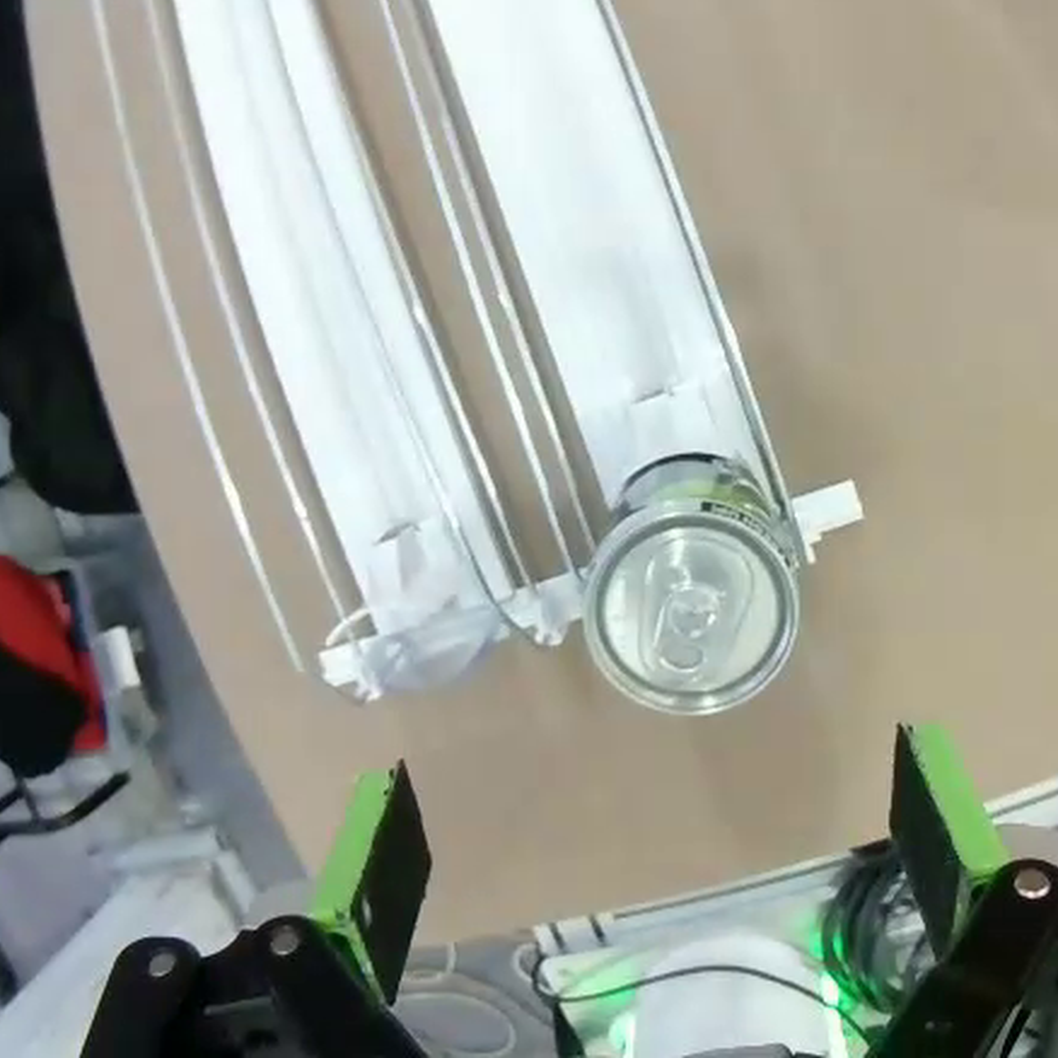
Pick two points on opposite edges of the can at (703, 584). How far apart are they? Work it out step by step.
True size ≈ 5.2 cm
Edge pixels: (585, 584), (795, 584)
Size in pixels = 795 - 585 = 210 px
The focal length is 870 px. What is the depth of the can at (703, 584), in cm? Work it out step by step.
Distance = focal length × true size / size in pixels = 870 × 5.2 / 210 = 21.5 cm
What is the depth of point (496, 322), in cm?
34.6
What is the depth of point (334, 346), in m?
0.35
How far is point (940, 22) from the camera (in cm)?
30.9
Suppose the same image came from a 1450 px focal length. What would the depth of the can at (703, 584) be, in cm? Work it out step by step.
Distance = focal length × true size / size in pixels = 1450 × 5.2 / 210 = 35.9 cm
